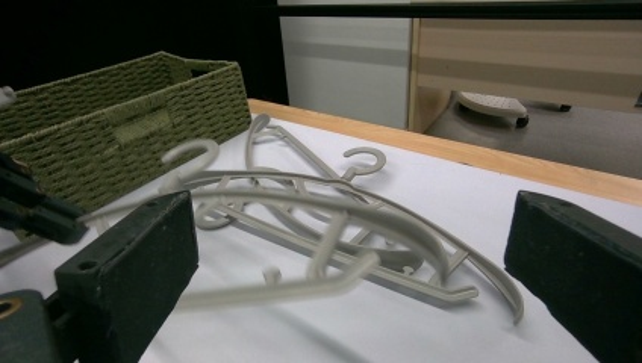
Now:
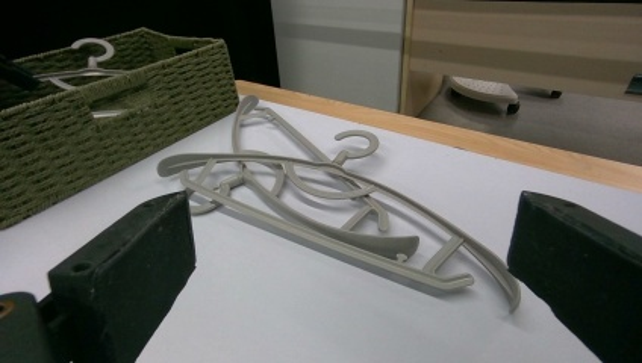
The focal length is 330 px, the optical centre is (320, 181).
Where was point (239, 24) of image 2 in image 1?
[251, 45]
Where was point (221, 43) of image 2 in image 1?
[235, 65]
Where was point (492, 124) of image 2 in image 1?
[501, 138]
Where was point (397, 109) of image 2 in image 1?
[405, 125]
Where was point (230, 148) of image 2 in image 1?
[244, 165]
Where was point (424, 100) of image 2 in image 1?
[432, 115]
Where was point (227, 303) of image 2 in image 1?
[241, 313]
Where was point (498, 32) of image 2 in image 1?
[505, 48]
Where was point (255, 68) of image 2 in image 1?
[264, 86]
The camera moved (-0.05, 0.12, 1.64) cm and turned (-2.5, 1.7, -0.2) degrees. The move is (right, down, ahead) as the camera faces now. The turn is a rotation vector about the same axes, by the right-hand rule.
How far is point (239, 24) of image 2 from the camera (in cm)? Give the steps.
Match in image 1: (251, 45)
Lens distortion: small
Corrected for the turn = (251, 45) rotated by (2.5, -1.7, 0.2) degrees = (240, 27)
Shift in y = 27 − 24 = 3 px, too small to triangulate
Depth ≈ 147.4 cm
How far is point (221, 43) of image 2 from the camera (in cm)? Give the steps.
Match in image 1: (235, 65)
Lens distortion: small
Corrected for the turn = (235, 65) rotated by (2.5, -1.7, 0.2) degrees = (223, 47)
Shift in y = 47 − 43 = 4 px, too small to triangulate
Depth ≈ 53.0 cm
